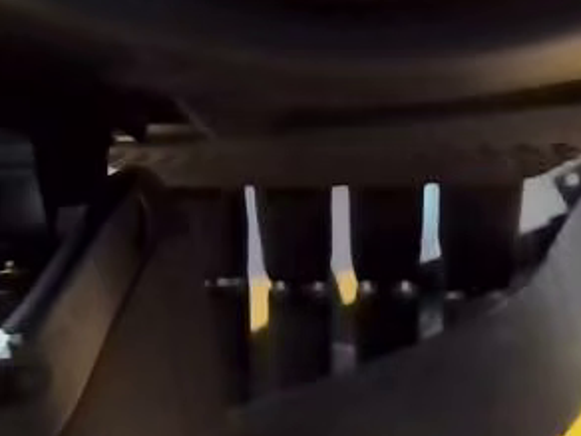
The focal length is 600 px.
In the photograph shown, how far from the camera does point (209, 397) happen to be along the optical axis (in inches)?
2.63

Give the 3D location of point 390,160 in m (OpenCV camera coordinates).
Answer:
(0.013, -0.008, 0.082)

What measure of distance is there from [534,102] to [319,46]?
25 mm

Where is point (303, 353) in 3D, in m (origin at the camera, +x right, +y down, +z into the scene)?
(0.003, 0.032, 0.138)

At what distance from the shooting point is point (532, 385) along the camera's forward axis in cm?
13.3

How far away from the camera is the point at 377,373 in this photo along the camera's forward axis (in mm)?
127

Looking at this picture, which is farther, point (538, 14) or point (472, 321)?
point (472, 321)

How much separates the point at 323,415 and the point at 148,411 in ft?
0.239

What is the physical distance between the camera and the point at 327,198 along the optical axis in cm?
13.7

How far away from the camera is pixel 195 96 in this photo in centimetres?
5.8

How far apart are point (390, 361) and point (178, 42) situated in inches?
3.71

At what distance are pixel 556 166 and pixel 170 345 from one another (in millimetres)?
83

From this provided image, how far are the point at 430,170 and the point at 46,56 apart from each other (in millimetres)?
50

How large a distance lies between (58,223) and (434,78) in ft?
0.117

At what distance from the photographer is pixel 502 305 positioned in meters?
0.129

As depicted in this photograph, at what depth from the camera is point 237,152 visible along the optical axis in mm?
70

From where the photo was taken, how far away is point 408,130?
0.066m

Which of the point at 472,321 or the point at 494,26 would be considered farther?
the point at 472,321

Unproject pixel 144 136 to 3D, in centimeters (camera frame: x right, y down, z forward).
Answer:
(-1.5, -0.8, 6.4)

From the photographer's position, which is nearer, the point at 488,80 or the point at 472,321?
the point at 488,80

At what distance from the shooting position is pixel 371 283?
0.460ft
